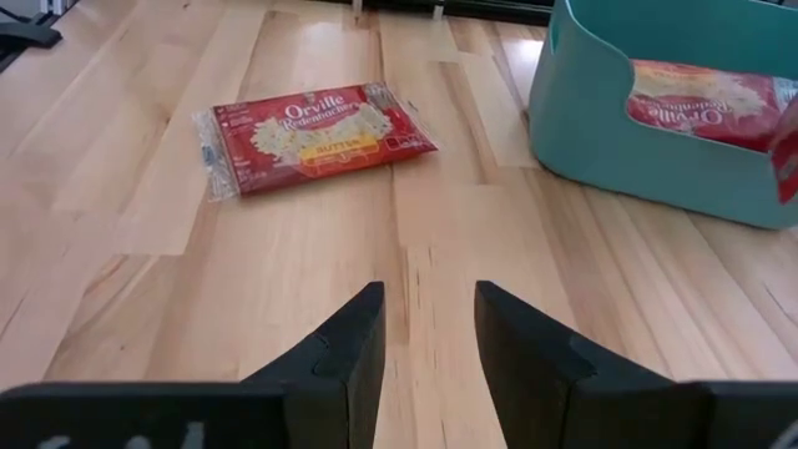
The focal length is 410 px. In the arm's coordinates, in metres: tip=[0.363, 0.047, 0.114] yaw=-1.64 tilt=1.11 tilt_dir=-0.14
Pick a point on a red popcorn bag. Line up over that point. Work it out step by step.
Red popcorn bag: pixel (292, 139)
Spot straight below the gripper: (386, 433)
Gap right in the picture ≈ -0.080 m
Gap up in the picture ≈ 0.205 m
Picture right, in the arm's axes = (cos(yaw), sin(yaw)) = (cos(-1.64), sin(-1.64)) = (-0.069, -0.998)
Picture up, in the arm's axes = (-sin(yaw), cos(yaw)) = (0.998, -0.069)
Move = gap right × picture right + gap up × picture up = -0.080 × (-0.069, -0.998) + 0.205 × (0.998, -0.069) = (0.210, 0.066) m
Target = tip + move = (0.363, 0.047) + (0.210, 0.066) = (0.573, 0.113) m
Distance to move = √(0.210² + 0.066²) = 0.220 m
Lined up to begin with (within 0.02 m)? 0.220 ≥ 0.02, so no
